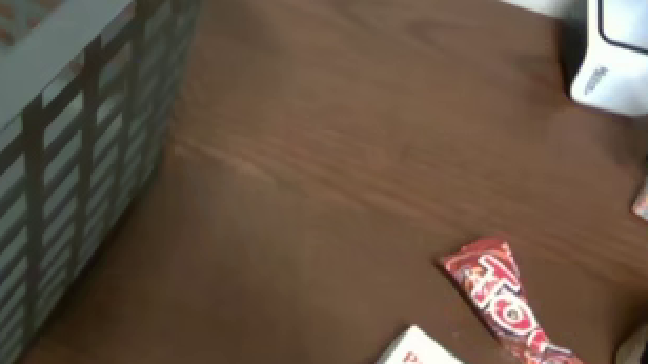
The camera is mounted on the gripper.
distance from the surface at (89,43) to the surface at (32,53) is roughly 1.7 cm
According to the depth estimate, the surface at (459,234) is 53.7 cm from the camera.
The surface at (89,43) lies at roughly 19.3 cm from the camera.
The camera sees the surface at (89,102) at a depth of 26.4 cm.
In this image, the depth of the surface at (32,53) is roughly 18.1 cm.
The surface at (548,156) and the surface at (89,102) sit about 45.6 cm from each other.
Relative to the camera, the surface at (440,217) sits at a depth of 54.2 cm.
